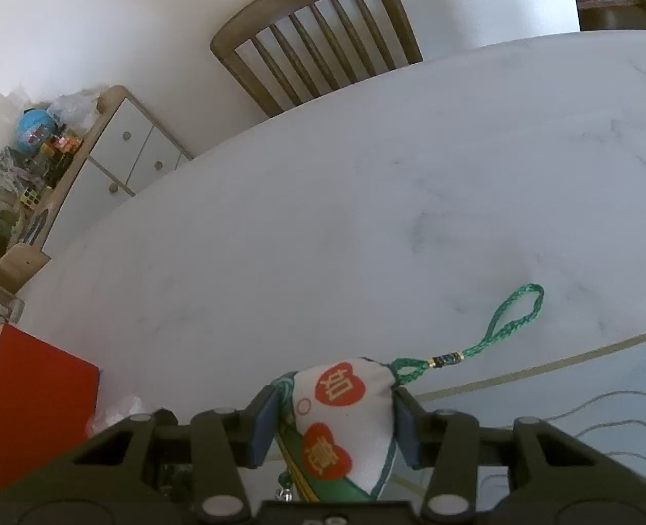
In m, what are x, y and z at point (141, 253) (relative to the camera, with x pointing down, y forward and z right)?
(-0.013, 0.367, -0.188)

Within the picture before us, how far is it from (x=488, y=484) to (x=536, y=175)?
172 millimetres

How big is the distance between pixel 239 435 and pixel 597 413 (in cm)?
14.4

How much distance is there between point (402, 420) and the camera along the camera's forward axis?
107 millimetres

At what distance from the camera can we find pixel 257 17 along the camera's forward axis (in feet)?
2.477

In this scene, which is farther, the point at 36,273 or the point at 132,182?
the point at 132,182

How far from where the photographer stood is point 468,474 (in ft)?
0.198

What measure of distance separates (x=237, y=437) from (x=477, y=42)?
1.121m

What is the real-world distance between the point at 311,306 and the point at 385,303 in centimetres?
4.7

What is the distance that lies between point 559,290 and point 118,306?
0.367 metres

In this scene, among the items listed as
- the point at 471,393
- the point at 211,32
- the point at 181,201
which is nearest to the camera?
the point at 471,393

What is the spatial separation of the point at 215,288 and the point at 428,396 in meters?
0.176

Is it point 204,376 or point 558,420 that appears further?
point 204,376

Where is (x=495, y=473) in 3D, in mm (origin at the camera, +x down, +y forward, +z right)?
(87, 131, 72)

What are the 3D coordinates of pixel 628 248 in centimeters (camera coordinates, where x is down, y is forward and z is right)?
(-1.3, 15.0, 15.5)

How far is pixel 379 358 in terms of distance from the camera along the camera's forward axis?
7.41 inches

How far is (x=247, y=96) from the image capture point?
1.018 meters

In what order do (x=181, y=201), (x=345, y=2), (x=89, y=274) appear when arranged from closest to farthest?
1. (x=181, y=201)
2. (x=89, y=274)
3. (x=345, y=2)

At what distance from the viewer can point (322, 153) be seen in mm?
301

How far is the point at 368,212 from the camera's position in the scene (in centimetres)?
24.4

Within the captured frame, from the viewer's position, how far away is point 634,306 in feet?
0.445

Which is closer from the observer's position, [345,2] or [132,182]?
[345,2]

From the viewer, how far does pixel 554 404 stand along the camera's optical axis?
0.443 feet
